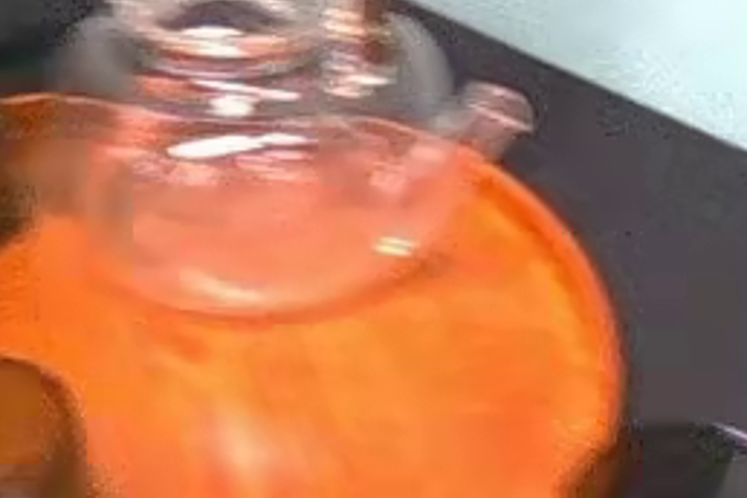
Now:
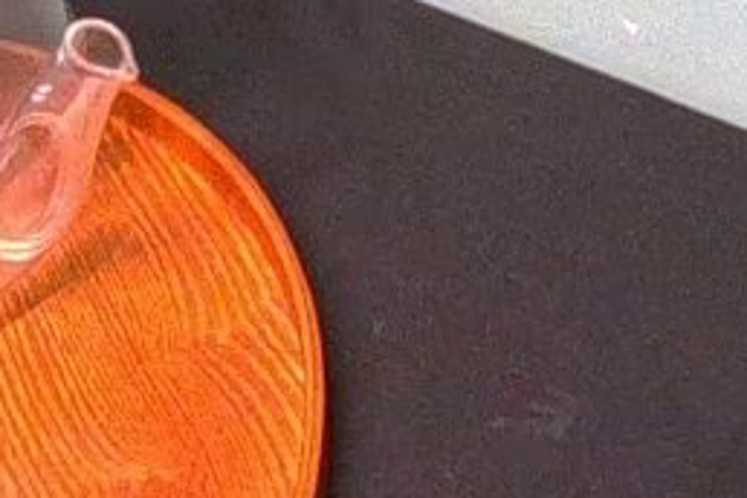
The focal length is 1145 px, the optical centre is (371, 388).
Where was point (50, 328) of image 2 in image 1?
[404, 311]
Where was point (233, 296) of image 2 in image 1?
[536, 303]
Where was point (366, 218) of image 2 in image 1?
[634, 267]
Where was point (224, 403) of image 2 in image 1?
[531, 372]
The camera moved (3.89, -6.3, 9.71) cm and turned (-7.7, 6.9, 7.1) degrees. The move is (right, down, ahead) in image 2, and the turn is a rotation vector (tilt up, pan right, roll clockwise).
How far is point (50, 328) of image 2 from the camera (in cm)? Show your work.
Same point in image 1: (404, 311)
Lens distortion: small
With the camera's turn undone = (404, 311) rotated by (7.7, -6.9, -7.1) degrees = (246, 159)
Shift in x = 246 - 50 = 196 px
Pixels from centre = 246 - 371 = -125 px
Depth = (focal length * move right - pixels from centre * move ahead) / shift = (1145 * 3.89 - (-125) * 9.71) / 196 = (4454.05 - (-1213.75)) / 196 = 5667.8 / 196 = 28.9 cm
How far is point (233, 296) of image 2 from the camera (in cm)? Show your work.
Same point in image 1: (536, 303)
Lens distortion: small
With the camera's turn undone = (536, 303) rotated by (7.7, -6.9, -7.1) degrees = (378, 136)
Shift in y = 136 - 296 = -160 px
Pixels from centre = 136 - 388 = -252 px
Depth = (focal length * move down - pixels from centre * move ahead) / shift = (1145 * (-6.3) - (-252) * 9.71) / (-160) = (-7213.5 - (-2446.92)) / (-160) = -4766.58 / (-160) = 29.8 cm
